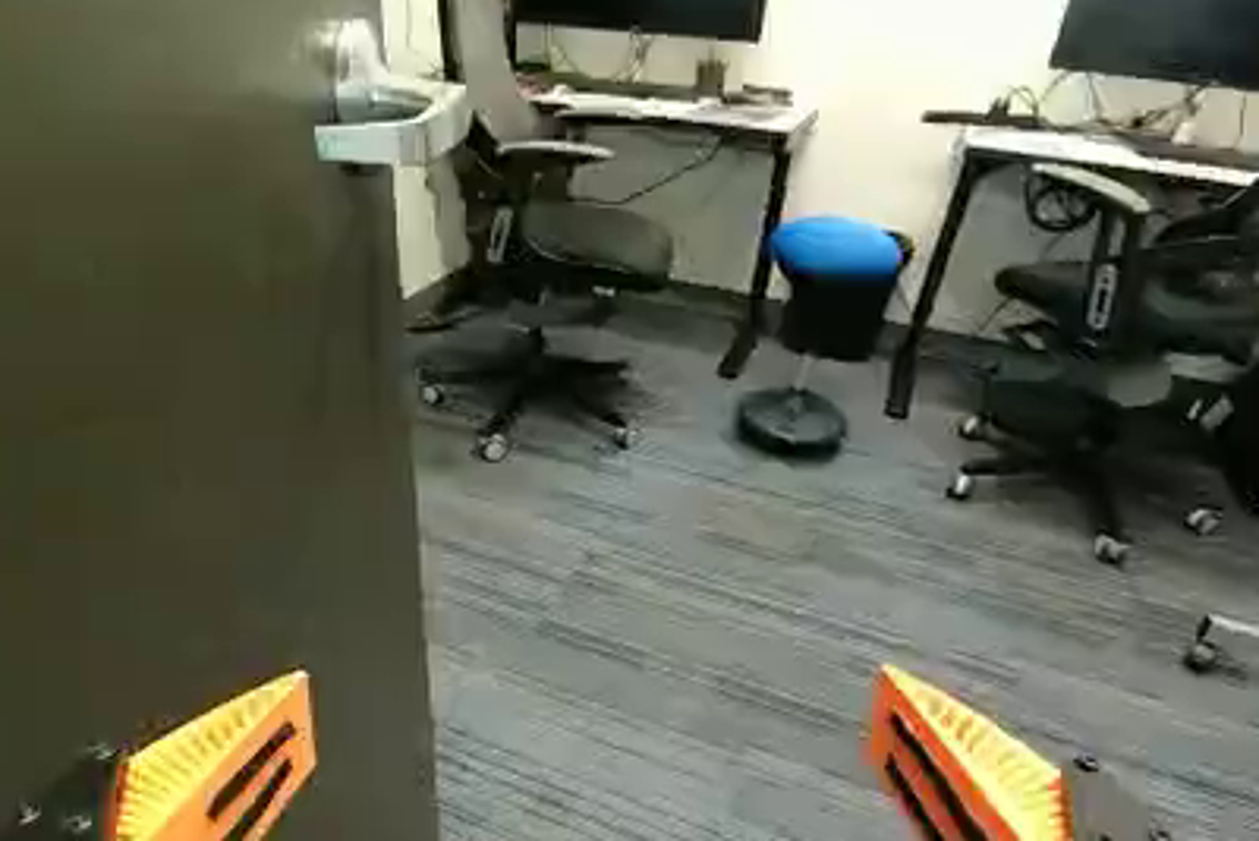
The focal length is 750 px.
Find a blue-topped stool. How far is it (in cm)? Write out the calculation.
Location: (841, 266)
Edges: (768, 447), (851, 219)
Apparent size = √((851 - 768)² + (447 - 219)²) = 243 px
Physical size ≈ 59.8 cm
Depth = focal length × physical size / apparent size = 750 × 59.8 / 243 = 184.6 cm
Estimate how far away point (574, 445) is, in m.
2.088
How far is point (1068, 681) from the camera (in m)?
1.459
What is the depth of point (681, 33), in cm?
235.6
